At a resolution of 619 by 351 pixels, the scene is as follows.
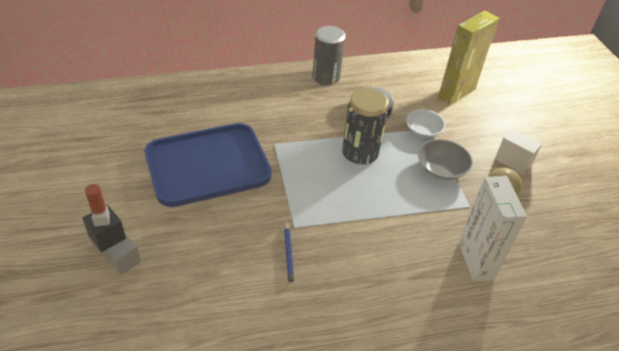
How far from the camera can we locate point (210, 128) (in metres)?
1.206

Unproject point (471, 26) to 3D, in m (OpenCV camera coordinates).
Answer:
(0.335, -0.307, 1.216)

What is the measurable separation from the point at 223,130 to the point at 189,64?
141.0cm

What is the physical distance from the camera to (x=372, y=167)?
1173 millimetres

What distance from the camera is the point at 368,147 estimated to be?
1136mm

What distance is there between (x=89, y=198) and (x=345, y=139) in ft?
1.657

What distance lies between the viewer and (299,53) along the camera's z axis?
263.6 centimetres

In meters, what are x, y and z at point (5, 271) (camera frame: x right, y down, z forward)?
(-0.507, 0.159, 0.951)

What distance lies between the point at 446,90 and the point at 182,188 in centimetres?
63.2

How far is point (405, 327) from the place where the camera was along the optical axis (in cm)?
92.6

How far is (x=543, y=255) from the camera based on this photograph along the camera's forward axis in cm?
104.6

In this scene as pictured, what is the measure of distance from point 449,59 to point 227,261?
2.170 feet

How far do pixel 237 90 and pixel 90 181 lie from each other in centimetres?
39.5

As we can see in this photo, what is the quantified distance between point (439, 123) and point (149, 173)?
0.616m

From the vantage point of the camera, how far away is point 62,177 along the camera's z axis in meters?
1.105

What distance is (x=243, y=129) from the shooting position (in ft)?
4.032

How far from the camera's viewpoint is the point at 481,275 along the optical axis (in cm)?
98.4

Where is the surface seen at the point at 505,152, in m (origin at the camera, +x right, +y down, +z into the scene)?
(0.396, -0.046, 1.190)
